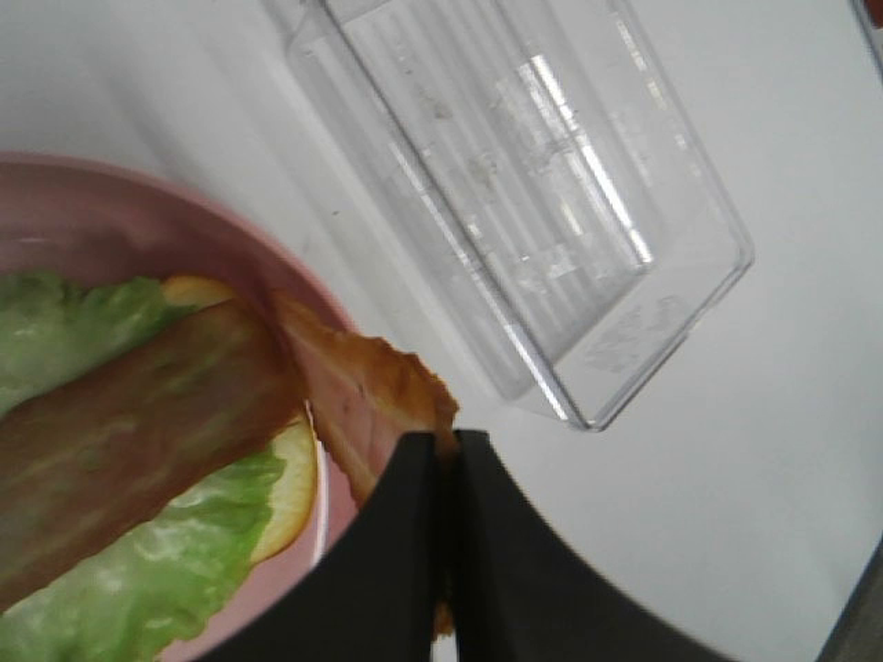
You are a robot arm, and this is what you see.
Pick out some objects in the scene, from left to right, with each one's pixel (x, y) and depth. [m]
1. pink bowl: [88, 222], 0.209 m
2. green lettuce leaf: [159, 584], 0.193 m
3. bread slice: [291, 498], 0.215 m
4. clear plastic container: [537, 163], 0.318 m

